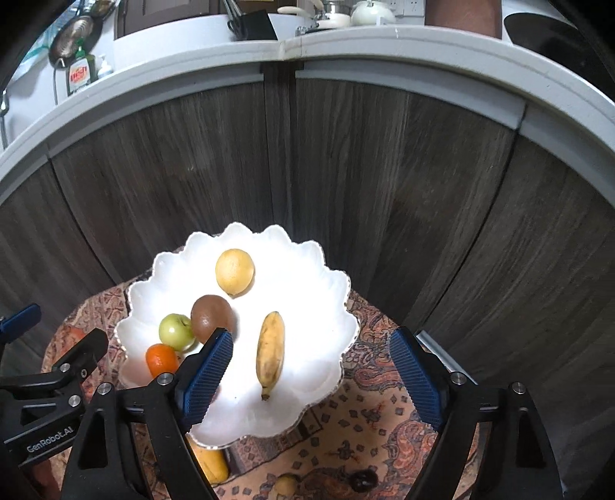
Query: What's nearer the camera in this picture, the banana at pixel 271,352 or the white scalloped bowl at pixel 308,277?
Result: the banana
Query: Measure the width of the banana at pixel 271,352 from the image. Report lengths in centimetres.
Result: 3.1 centimetres
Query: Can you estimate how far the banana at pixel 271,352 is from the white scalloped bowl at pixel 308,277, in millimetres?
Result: 106 millimetres
